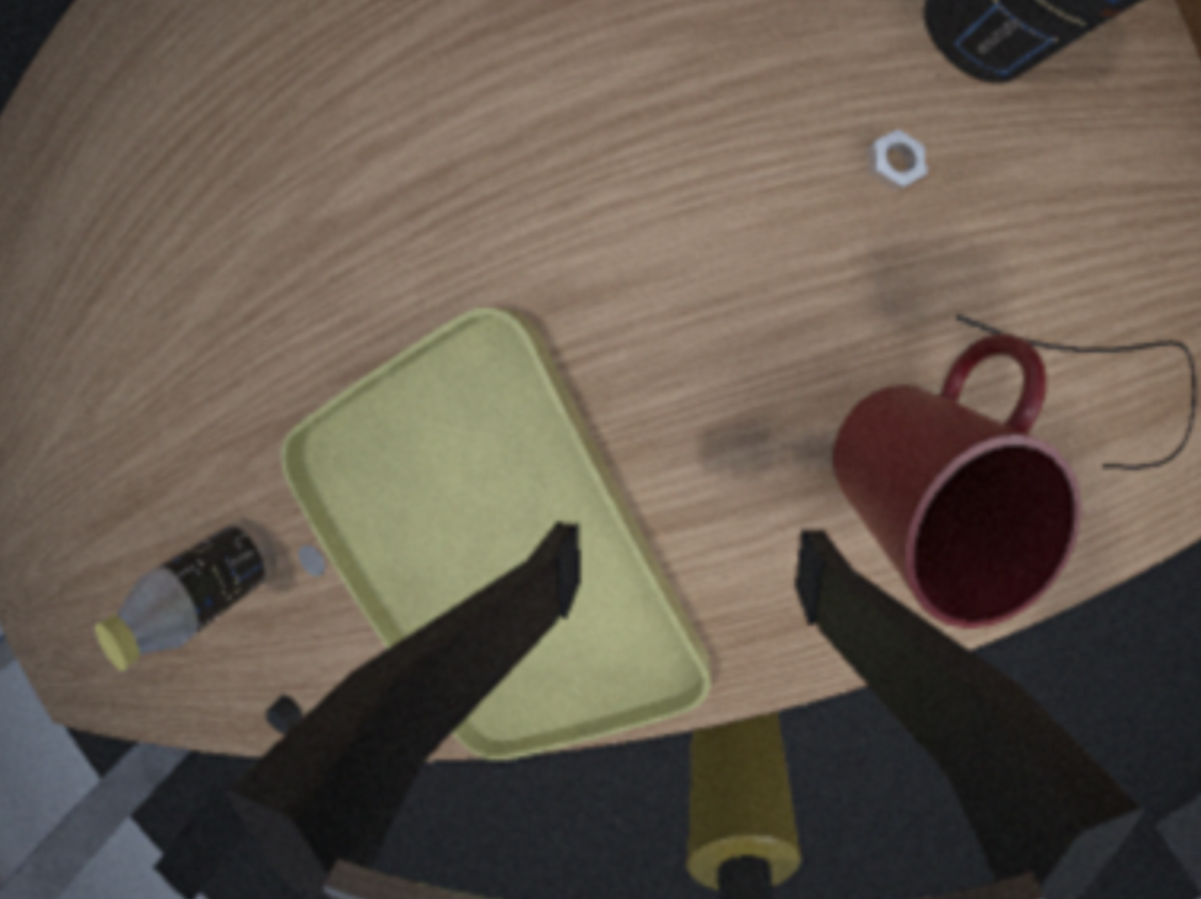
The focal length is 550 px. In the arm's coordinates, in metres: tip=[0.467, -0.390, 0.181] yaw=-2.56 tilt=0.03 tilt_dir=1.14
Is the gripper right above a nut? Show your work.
Nut: pixel (900, 147)
Going straight down, the gripper lands at: (694, 450)
Gap right in the image ≈ 0.099 m
Gap up in the image ≈ 0.161 m
Image right, in the arm's axes = (cos(yaw), sin(yaw)) = (cos(-2.56), sin(-2.56)) = (-0.836, -0.549)
Image up, in the arm's axes = (-sin(yaw), cos(yaw)) = (0.549, -0.836)
Move = gap right × image right + gap up × image up = 0.099 × (-0.836, -0.549) + 0.161 × (0.549, -0.836) = (0.006, -0.189) m
Goal = tip + move = (0.467, -0.390) + (0.006, -0.189) = (0.473, -0.579) m
Distance to move = √(0.006² + (-0.189)²) = 0.189 m
Lined up (within 0.02 m)? 0.189 ≥ 0.02, so no
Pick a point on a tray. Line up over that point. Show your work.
Tray: pixel (474, 506)
Going straight down, the gripper lands at: (694, 450)
Gap right in the image ≈ -0.121 m
Gap up in the image ≈ -0.035 m
Image right, in the arm's axes = (cos(yaw), sin(yaw)) = (cos(-2.56), sin(-2.56)) = (-0.836, -0.549)
Image up, in the arm's axes = (-sin(yaw), cos(yaw)) = (0.549, -0.836)
Move = gap right × image right + gap up × image up = -0.121 × (-0.836, -0.549) + (-0.035) × (0.549, -0.836) = (0.082, 0.096) m
Goal = tip + move = (0.467, -0.390) + (0.082, 0.096) = (0.549, -0.294) m
Distance to move = √(0.082² + 0.096²) = 0.126 m
Lined up before moving (within 0.02 m)? 0.126 ≥ 0.02, so no
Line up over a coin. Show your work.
Coin: pixel (312, 560)
Going straight down, the gripper lands at: (694, 450)
Gap right in the image ≈ -0.253 m
Gap up in the image ≈ -0.085 m
Image right, in the arm's axes = (cos(yaw), sin(yaw)) = (cos(-2.56), sin(-2.56)) = (-0.836, -0.549)
Image up, in the arm's axes = (-sin(yaw), cos(yaw)) = (0.549, -0.836)
Move = gap right × image right + gap up × image up = -0.253 × (-0.836, -0.549) + (-0.085) × (0.549, -0.836) = (0.165, 0.210) m
Goal = tip + move = (0.467, -0.390) + (0.165, 0.210) = (0.632, -0.180) m
Distance to move = √(0.165² + 0.210²) = 0.267 m
Lined up before moving (within 0.02 m)? 0.267 ≥ 0.02, so no
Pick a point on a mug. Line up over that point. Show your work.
Mug: pixel (980, 509)
Going straight down, the gripper lands at: (694, 450)
Gap right in the image ≈ 0.139 m
Gap up in the image ≈ -0.014 m
Image right, in the arm's axes = (cos(yaw), sin(yaw)) = (cos(-2.56), sin(-2.56)) = (-0.836, -0.549)
Image up, in the arm's axes = (-sin(yaw), cos(yaw)) = (0.549, -0.836)
Move = gap right × image right + gap up × image up = 0.139 × (-0.836, -0.549) + (-0.014) × (0.549, -0.836) = (-0.124, -0.065) m
Goal = tip + move = (0.467, -0.390) + (-0.124, -0.065) = (0.343, -0.455) m
Distance to move = √((-0.124)² + (-0.065)²) = 0.140 m
Lined up before moving (within 0.02 m)? 0.140 ≥ 0.02, so no
